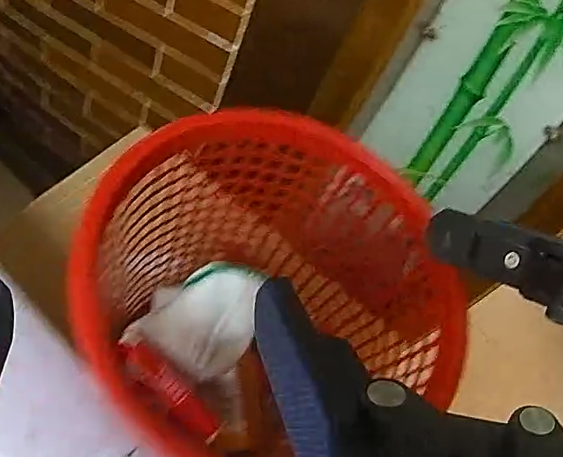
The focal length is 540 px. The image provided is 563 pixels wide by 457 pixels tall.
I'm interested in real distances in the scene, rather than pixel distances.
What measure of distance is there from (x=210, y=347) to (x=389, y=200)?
14.0cm

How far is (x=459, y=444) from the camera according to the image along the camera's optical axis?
81mm

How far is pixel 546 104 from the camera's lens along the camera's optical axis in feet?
1.839

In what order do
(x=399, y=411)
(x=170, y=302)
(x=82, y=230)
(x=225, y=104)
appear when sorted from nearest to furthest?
(x=399, y=411) < (x=82, y=230) < (x=170, y=302) < (x=225, y=104)

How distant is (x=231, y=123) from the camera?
0.970ft

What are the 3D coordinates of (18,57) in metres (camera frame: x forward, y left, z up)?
(0.787, 0.436, 0.286)

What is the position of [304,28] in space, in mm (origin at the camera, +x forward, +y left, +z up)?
(524, -30, 202)

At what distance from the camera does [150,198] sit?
0.969 ft

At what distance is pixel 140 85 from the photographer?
69.6 centimetres

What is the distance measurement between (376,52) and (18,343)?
0.410 meters

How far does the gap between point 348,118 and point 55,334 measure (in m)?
0.412

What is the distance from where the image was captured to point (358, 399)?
0.282 feet

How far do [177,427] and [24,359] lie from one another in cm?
10.0

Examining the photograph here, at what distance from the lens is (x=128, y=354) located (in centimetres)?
29.0

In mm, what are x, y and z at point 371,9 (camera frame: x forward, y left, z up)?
(469, -92, 198)

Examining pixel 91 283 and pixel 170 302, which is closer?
pixel 91 283

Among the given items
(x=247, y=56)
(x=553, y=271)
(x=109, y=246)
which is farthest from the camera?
(x=247, y=56)

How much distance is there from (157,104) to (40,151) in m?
0.392

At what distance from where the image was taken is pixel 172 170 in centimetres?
29.6

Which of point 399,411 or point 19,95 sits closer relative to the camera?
point 399,411

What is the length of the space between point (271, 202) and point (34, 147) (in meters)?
0.778

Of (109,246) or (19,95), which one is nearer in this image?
(109,246)

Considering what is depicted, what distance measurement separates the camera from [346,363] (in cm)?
9.5
